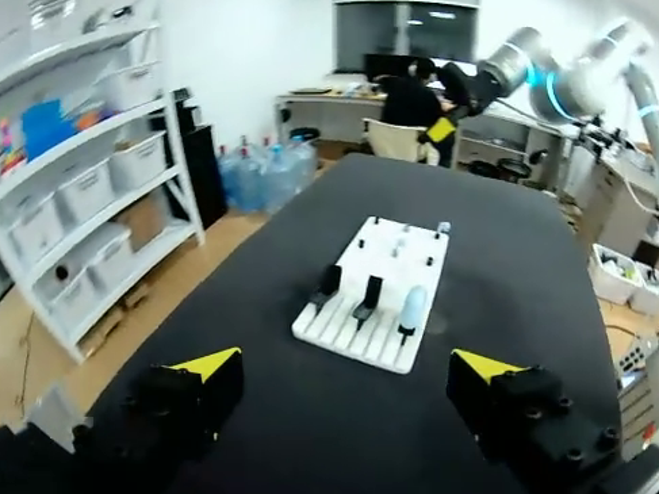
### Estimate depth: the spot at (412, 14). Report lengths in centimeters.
~208.5 centimeters

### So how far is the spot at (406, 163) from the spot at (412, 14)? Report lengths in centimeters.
~252.9 centimeters

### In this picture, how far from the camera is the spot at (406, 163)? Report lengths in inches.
~32.4 inches

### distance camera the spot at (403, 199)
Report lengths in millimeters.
~626 millimeters

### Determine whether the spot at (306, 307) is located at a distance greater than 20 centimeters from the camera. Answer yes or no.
yes

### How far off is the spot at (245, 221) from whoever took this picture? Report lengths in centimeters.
~199.9 centimeters

